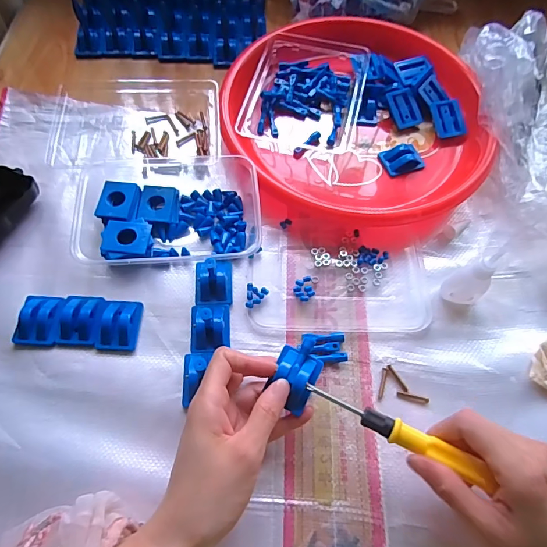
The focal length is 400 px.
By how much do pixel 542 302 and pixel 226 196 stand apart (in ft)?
1.067

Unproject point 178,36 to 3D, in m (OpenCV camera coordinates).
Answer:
(-0.122, -0.303, 0.519)

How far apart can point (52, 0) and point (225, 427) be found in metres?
0.618

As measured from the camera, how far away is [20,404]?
1.060 ft

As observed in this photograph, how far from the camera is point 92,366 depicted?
0.341 m

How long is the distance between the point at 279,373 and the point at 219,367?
0.045 meters

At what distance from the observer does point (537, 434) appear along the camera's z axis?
32.9 centimetres

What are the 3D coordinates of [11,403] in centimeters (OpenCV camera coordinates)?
(-20.9, 10.4, 32.3)

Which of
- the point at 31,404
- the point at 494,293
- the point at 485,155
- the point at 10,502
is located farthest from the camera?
the point at 485,155

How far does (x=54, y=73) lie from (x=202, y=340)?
0.405m

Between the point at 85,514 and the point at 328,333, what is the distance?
21.7cm

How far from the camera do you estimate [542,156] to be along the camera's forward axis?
417mm

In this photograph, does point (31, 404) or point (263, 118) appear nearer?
point (31, 404)

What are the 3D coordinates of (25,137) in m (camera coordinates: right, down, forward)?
(-0.280, -0.154, 0.458)

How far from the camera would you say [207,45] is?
1.713 ft

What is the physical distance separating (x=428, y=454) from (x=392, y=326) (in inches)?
4.77

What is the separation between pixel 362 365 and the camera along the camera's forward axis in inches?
13.90

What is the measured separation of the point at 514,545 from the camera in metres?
0.242

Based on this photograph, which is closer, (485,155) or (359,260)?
(359,260)

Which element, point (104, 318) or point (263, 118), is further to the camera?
point (263, 118)

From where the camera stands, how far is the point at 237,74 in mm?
462

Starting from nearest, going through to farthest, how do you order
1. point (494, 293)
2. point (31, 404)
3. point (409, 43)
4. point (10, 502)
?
point (10, 502) → point (31, 404) → point (494, 293) → point (409, 43)

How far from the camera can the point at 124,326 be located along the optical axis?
1.135 ft
